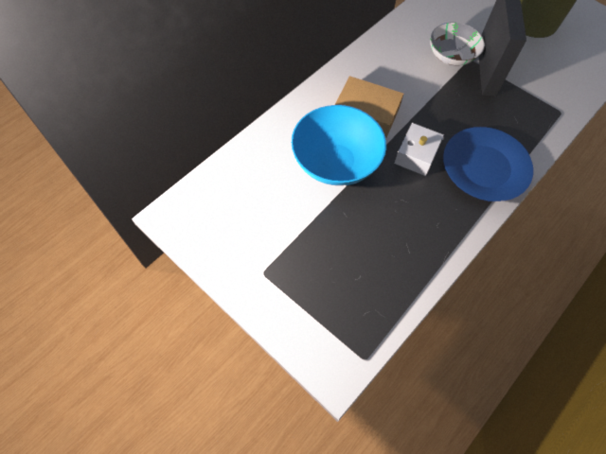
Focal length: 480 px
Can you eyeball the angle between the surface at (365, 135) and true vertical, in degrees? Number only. 39
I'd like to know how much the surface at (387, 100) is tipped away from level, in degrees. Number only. 0
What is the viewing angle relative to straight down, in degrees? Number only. 27
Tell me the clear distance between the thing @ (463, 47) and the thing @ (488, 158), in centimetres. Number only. 15.4
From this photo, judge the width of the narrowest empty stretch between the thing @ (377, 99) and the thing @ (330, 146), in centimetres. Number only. 1.1
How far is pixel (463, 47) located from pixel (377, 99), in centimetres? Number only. 27.7
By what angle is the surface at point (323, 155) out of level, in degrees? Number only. 1
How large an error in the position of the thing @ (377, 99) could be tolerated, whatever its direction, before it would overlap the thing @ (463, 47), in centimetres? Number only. 13.3
